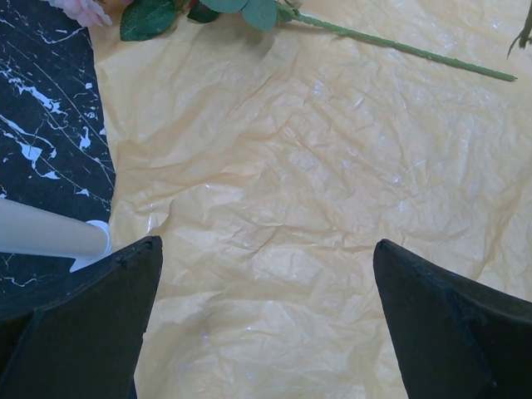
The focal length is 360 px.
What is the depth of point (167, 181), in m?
0.302
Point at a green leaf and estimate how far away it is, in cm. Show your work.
Pixel: (259, 21)
Endpoints: (243, 15), (277, 15)
Size in pixels = 277 - 243 = 34 px
True size ≈ 3.0 cm
Distance = focal length * true size / size in pixels = 360 * 3.0 / 34 = 31.8 cm
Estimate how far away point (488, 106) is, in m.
0.349
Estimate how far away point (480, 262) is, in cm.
31.9
